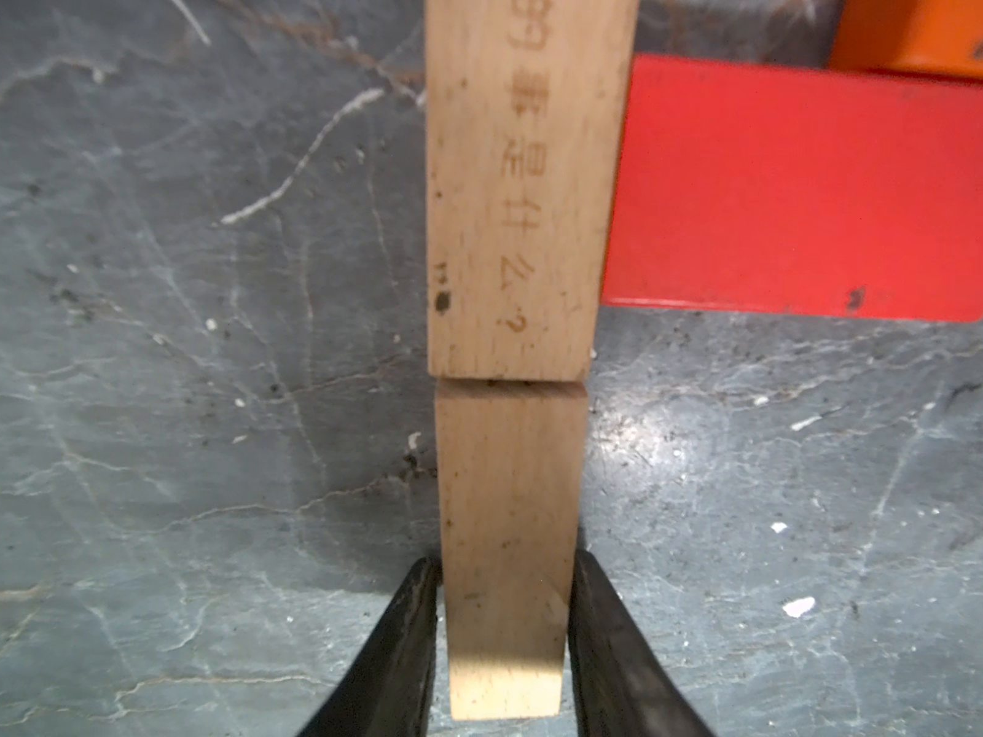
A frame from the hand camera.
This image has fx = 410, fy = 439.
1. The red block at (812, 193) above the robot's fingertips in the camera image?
yes
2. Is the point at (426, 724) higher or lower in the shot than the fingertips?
lower
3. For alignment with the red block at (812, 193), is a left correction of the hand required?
no
